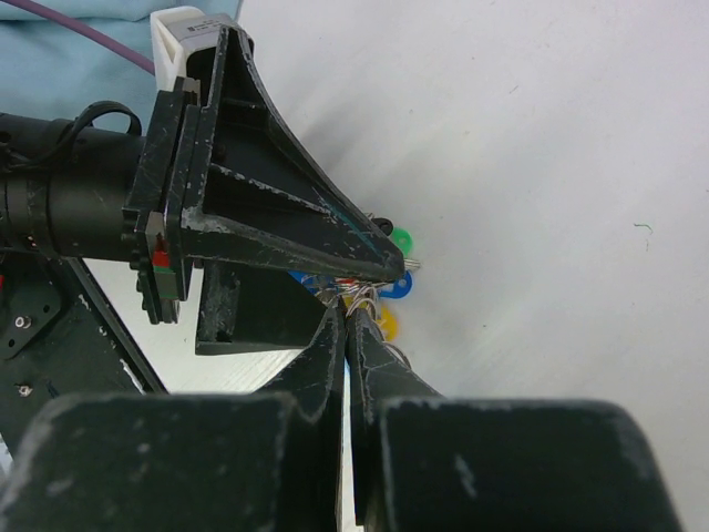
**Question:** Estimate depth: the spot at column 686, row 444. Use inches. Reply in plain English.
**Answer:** It's 9.0 inches away.

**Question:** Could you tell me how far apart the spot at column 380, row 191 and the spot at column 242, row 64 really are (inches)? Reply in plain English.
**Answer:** Straight line: 5.9 inches.

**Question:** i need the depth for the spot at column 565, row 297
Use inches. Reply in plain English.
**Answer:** Somewhere near 10.2 inches.

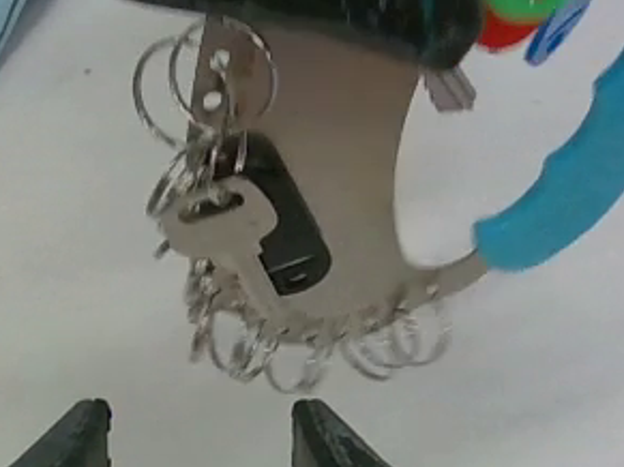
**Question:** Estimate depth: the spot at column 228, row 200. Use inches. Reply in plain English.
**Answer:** It's 7.2 inches away.

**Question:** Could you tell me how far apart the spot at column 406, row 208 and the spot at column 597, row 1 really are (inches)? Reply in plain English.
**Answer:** Straight line: 6.8 inches.

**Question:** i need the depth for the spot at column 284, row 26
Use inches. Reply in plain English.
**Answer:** Somewhere near 5.7 inches.

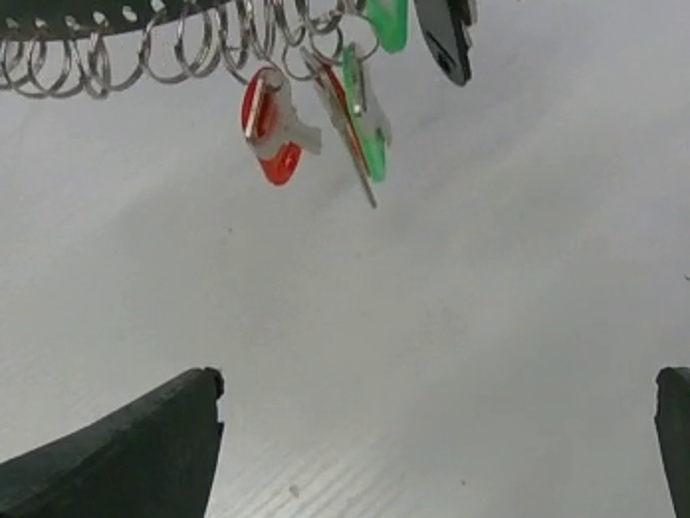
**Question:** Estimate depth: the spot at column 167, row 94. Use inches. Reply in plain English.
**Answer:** It's 13.7 inches away.

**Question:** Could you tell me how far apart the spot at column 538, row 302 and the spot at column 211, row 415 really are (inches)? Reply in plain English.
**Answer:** Straight line: 6.2 inches.

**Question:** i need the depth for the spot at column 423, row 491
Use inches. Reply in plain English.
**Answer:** Somewhere near 9.8 inches.

